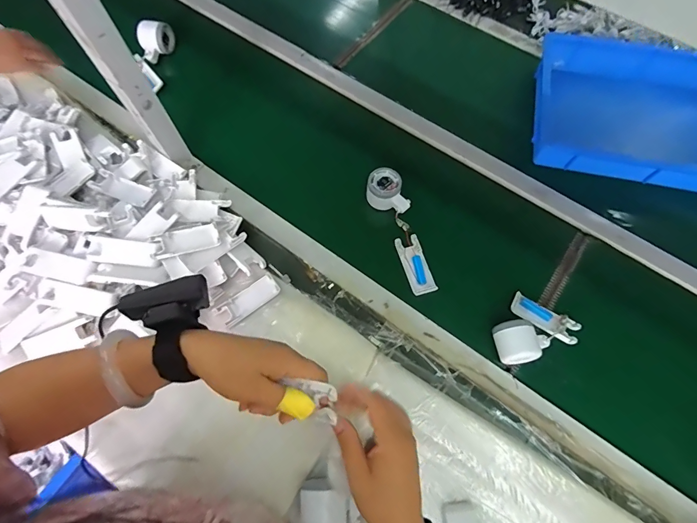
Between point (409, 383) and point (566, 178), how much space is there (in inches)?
19.33

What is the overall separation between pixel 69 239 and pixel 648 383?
2.992ft

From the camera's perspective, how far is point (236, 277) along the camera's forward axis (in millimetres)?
623

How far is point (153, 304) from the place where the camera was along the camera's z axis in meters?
0.33

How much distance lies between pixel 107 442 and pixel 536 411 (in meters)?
0.62

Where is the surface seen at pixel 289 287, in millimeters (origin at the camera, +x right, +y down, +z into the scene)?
(-95, 42, 618)

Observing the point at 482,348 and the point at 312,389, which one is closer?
the point at 312,389

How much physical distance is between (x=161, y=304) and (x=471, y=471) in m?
0.45

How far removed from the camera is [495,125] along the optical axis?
0.80 meters

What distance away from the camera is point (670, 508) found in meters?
0.49

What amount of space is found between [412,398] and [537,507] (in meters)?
0.20

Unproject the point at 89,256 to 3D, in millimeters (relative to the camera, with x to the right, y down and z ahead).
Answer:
(-389, -8, 576)

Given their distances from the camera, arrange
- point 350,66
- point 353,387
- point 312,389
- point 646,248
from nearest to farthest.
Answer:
point 312,389 → point 353,387 → point 646,248 → point 350,66

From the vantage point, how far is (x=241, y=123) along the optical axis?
74.8cm

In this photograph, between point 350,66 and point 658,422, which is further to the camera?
point 350,66

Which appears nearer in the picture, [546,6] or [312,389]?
[312,389]

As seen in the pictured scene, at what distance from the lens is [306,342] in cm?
57.7

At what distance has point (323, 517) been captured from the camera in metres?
0.47

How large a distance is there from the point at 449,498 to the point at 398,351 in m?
0.20

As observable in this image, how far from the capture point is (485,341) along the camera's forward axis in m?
0.59

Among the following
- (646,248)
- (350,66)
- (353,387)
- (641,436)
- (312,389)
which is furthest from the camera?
(350,66)

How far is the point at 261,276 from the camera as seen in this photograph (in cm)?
62.2

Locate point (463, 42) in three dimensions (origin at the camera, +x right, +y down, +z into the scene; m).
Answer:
(0.262, -0.499, 0.867)
